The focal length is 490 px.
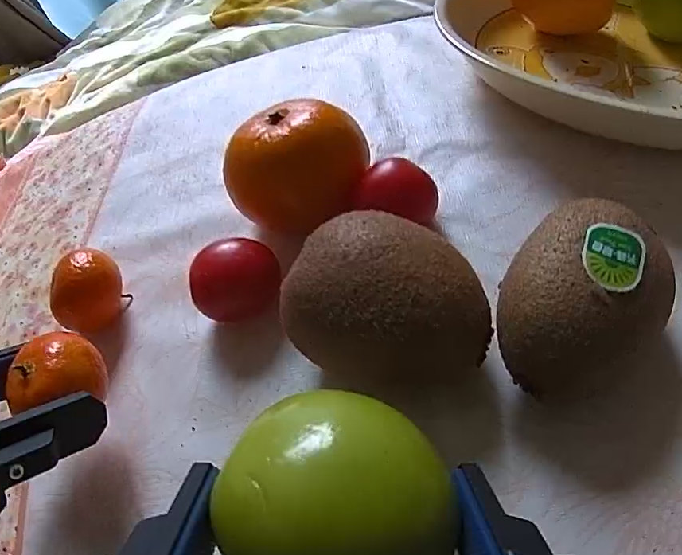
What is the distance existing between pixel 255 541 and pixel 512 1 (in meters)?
0.281

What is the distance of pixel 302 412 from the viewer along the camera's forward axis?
102mm

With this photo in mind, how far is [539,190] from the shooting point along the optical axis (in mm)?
182

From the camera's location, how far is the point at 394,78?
25.4 cm

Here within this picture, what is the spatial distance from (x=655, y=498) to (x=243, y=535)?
111mm

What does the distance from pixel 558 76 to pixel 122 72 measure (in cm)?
87.1

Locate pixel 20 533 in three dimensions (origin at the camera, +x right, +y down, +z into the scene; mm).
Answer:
(-135, 101, 149)

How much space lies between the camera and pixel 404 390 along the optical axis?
14.7cm

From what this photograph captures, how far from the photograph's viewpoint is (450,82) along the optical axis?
24.0cm

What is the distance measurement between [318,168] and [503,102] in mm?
111

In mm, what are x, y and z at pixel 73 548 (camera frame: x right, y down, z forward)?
(-101, 97, 141)

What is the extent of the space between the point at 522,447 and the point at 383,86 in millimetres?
199

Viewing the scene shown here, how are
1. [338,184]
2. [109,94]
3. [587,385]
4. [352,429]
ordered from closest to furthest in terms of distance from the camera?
1. [352,429]
2. [587,385]
3. [338,184]
4. [109,94]

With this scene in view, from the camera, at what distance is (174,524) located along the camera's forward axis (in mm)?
83

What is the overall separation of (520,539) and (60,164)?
37.0 centimetres

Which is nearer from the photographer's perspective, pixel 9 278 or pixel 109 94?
pixel 9 278

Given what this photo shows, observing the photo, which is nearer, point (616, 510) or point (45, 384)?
point (616, 510)

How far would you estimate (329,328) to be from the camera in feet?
0.438

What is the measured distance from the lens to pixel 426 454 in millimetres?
96

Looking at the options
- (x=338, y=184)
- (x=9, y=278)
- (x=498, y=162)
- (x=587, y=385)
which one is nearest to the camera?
(x=587, y=385)

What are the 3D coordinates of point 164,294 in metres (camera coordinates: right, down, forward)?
(-0.076, 0.006, 0.202)

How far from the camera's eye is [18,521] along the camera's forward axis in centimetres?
15.3

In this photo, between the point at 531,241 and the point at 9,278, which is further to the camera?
the point at 9,278
